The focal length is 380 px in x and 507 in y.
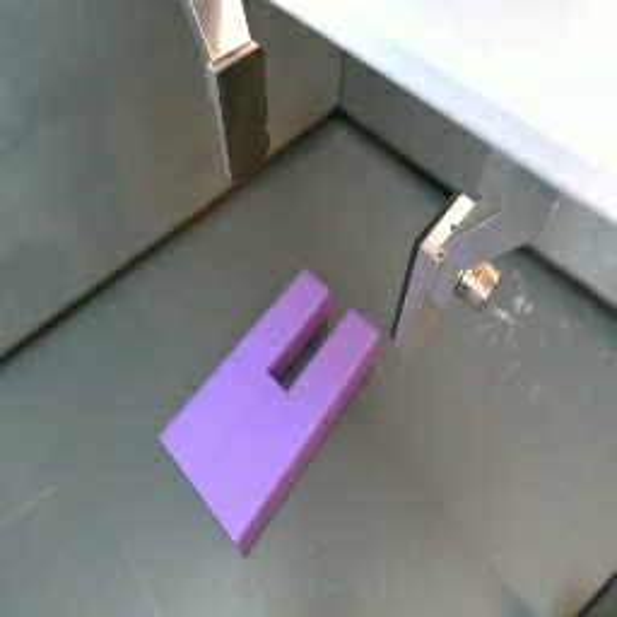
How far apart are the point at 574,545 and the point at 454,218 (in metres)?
0.134

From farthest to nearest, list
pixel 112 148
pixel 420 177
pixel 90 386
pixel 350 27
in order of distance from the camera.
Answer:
1. pixel 420 177
2. pixel 112 148
3. pixel 90 386
4. pixel 350 27

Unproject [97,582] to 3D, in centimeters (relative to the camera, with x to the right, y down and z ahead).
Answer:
(-8.7, 8.8, 16.0)

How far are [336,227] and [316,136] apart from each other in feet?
0.266

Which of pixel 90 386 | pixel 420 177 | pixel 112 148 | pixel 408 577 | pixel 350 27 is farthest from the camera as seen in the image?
pixel 420 177

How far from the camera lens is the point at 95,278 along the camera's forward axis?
226 millimetres

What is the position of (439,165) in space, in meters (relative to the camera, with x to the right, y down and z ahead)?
(0.098, -0.076, 0.264)

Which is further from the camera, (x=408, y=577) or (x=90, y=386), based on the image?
(x=90, y=386)

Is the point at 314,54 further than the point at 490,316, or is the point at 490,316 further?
the point at 314,54

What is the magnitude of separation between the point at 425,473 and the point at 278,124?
20.7cm

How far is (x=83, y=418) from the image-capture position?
19.5 centimetres

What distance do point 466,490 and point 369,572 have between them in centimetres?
5.4

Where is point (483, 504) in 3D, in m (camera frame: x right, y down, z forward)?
(0.084, 0.068, 0.172)

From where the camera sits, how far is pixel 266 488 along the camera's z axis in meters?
0.157

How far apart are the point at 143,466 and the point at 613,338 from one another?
0.854 ft

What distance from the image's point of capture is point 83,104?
0.713 feet

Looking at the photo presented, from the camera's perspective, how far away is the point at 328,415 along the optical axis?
178mm

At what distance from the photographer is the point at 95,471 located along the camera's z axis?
0.182m

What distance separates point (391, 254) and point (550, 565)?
0.480ft

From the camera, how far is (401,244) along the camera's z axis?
248 millimetres

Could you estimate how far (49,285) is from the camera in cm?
21.4

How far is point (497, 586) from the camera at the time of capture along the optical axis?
0.513 feet

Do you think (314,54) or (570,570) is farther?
(314,54)
